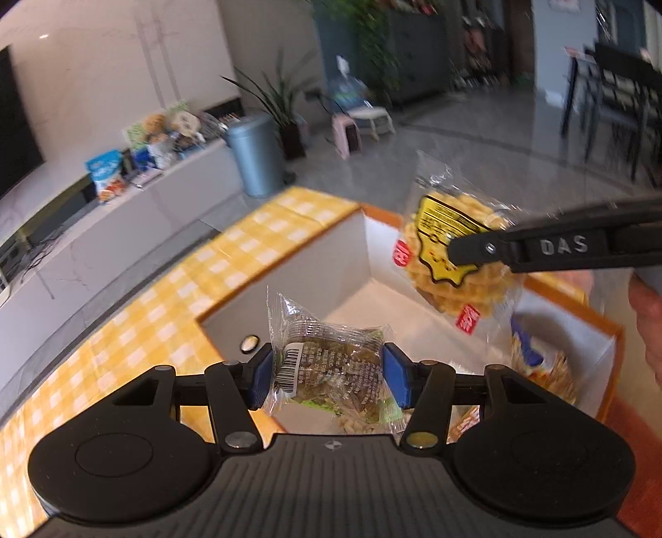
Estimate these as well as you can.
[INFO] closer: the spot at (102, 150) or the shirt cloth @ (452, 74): Can't see any shirt cloth.
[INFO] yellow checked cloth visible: True.
